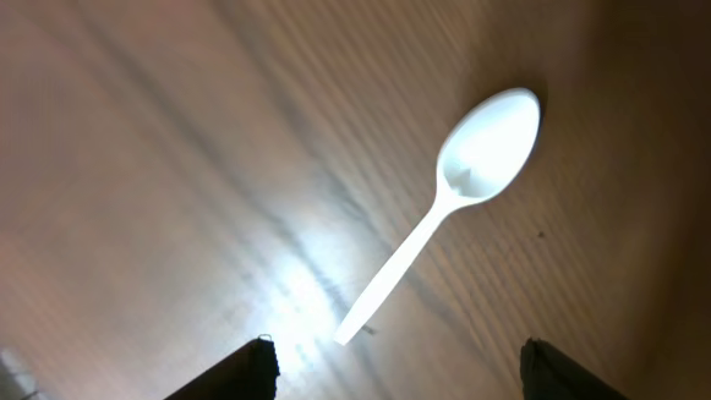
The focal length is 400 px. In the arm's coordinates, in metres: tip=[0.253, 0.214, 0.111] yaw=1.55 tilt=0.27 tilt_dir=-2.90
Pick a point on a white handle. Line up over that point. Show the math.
White handle: at (389, 274)
Going straight down, the gripper lands at: (409, 239)
Error right in the picture ≈ -0.011 m
Error up in the picture ≈ -0.020 m
Picture right, in the arm's axes = (cos(yaw), sin(yaw)) = (cos(1.55), sin(1.55)) = (0.021, 1.000)
Picture up, in the arm's axes = (-sin(yaw), cos(yaw)) = (-1.000, 0.021)
Move = error right · picture right + error up · picture up = -0.011 · (0.021, 1.000) + (-0.020) · (-1.000, 0.021) = (0.020, -0.011) m
Goal = tip + move = (0.253, 0.214) + (0.020, -0.011) = (0.273, 0.203) m
Length of the move = √(0.020² + (-0.011)²) = 0.023 m
Already lined up (within 0.02 m)? 0.023 ≥ 0.02, so no
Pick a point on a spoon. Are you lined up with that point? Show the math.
Spoon: at (485, 151)
Going straight down, the gripper lands at: (409, 239)
Error right in the picture ≈ 0.036 m
Error up in the picture ≈ 0.048 m
Picture right, in the arm's axes = (cos(yaw), sin(yaw)) = (cos(1.55), sin(1.55)) = (0.021, 1.000)
Picture up, in the arm's axes = (-sin(yaw), cos(yaw)) = (-1.000, 0.021)
Move = error right · picture right + error up · picture up = 0.036 · (0.021, 1.000) + 0.048 · (-1.000, 0.021) = (-0.047, 0.037) m
Goal = tip + move = (0.253, 0.214) + (-0.047, 0.037) = (0.206, 0.251) m
Length of the move = √((-0.047)² + 0.037²) = 0.060 m
Lined up (within 0.02 m)? 0.060 ≥ 0.02, so no
